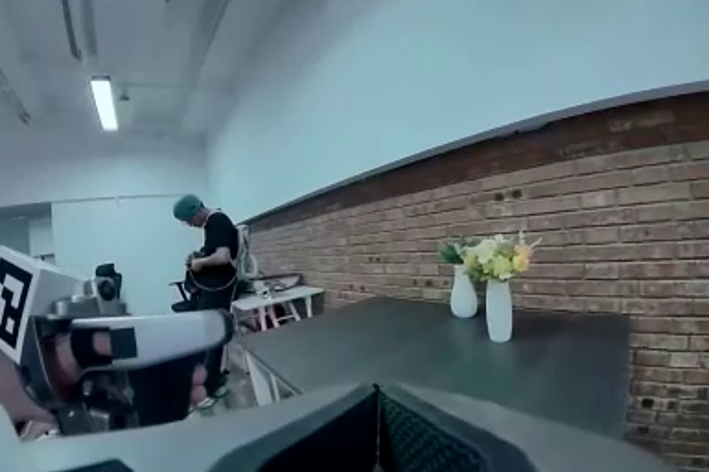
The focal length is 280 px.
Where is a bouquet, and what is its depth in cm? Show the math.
Pixel: (499, 257)
Edge pixels: (463, 261), (530, 255)
Size in pixels = sqrt((530 - 463)^2 + (261 - 255)^2) = 67 px
Actual size: about 18.4 cm
Depth = focal length * actual size / size in pixels = 280 * 18.4 / 67 = 76.9 cm
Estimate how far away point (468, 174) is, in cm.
112.0
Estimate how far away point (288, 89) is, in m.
1.895
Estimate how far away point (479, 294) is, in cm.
109.2
